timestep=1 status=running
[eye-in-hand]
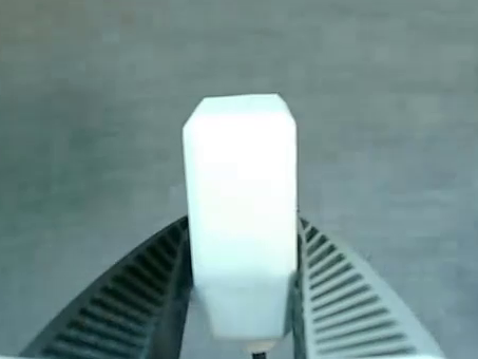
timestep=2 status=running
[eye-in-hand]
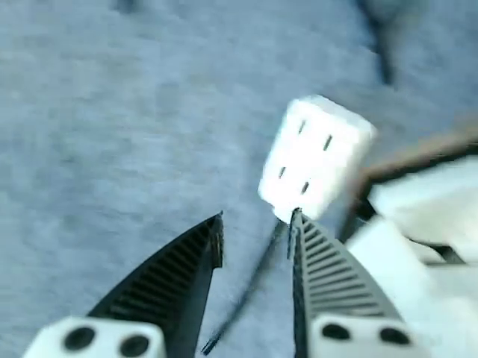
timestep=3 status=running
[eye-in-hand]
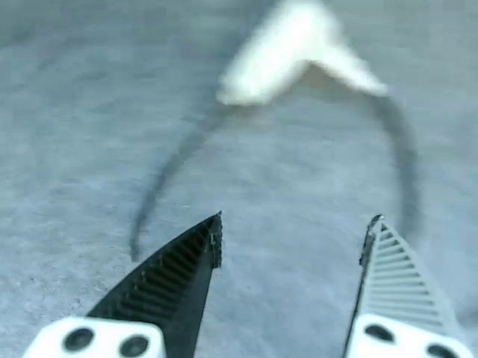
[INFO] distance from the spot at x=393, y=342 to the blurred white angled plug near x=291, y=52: 136 millimeters
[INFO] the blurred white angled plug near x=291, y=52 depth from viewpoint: 167 millimeters
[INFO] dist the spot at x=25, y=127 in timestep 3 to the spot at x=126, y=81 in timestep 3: 78 millimeters
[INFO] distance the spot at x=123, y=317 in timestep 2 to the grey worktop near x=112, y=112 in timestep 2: 87 millimeters
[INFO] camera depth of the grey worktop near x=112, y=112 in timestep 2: 139 millimeters
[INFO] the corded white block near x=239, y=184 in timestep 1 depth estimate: 104 millimeters
